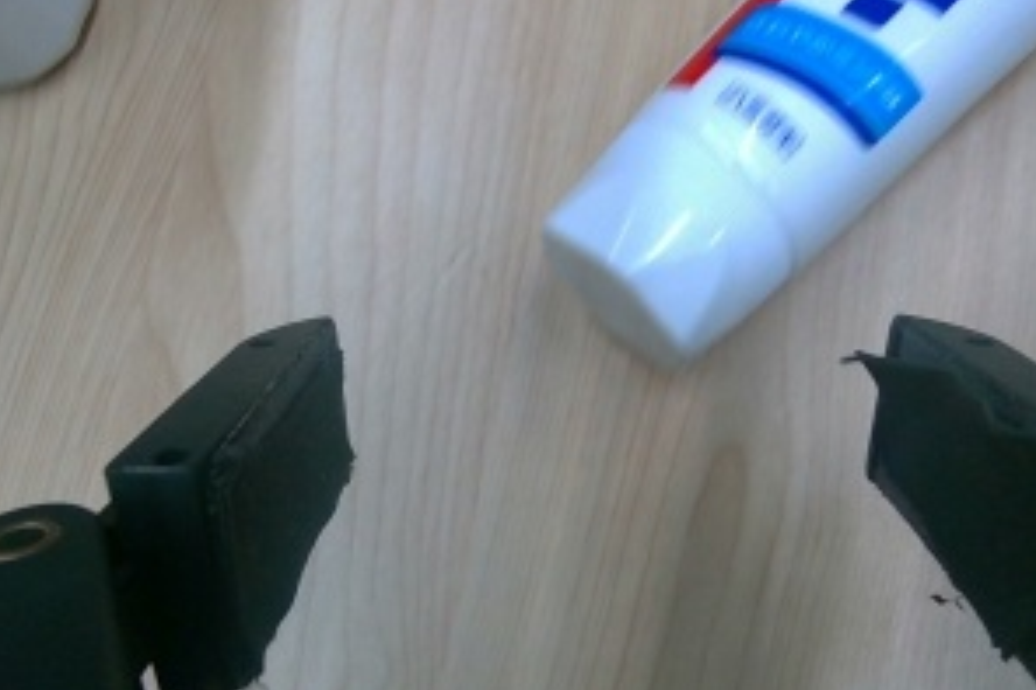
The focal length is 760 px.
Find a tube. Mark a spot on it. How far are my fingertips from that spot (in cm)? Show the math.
Where the fingertips would meet: at (625, 418), depth ≈ 11.2 cm
Tube: at (691, 260), depth ≈ 12.2 cm
Ahead = object depth - fingertip depth = 12.2 - 11.2 = 1.0 cm
Right of the fingertips ≈ 1.2 cm
Down from the fingertips ≈ -2.5 cm
Straight-line distance = sqrt(ahead^2 + right^2 + down^2) = sqrt(1.0^2 + 1.2^2 + (-2.5)^2) = 2.9 cm
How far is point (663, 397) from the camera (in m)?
0.153
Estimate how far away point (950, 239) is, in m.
0.150
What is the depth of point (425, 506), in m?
0.156
